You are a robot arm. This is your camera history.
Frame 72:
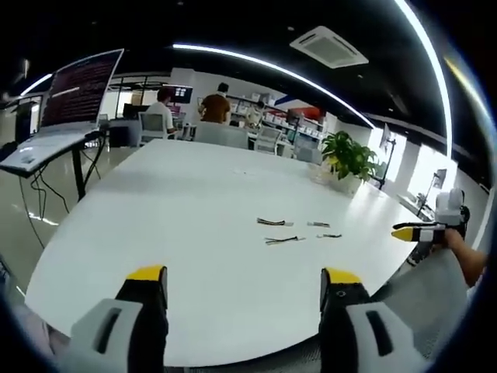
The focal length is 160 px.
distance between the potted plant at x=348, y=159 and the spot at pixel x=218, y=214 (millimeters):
744
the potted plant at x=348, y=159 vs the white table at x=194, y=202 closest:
white table
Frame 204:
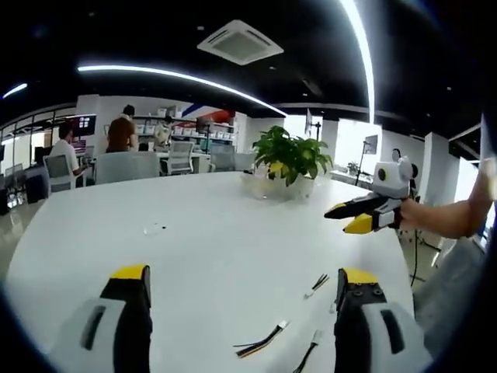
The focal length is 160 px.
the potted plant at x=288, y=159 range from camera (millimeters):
667
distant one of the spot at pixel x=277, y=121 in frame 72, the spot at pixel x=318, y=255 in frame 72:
spot at pixel x=277, y=121 in frame 72
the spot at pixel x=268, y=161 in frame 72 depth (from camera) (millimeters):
1030
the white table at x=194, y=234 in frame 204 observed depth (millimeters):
371
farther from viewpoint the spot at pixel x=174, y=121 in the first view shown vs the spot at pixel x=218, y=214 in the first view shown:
spot at pixel x=174, y=121 in the first view shown
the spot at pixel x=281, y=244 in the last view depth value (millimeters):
369
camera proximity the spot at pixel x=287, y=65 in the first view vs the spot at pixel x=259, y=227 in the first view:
spot at pixel x=259, y=227 in the first view
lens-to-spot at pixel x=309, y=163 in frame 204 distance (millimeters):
667
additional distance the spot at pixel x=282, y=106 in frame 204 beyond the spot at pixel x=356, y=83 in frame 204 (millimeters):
2814
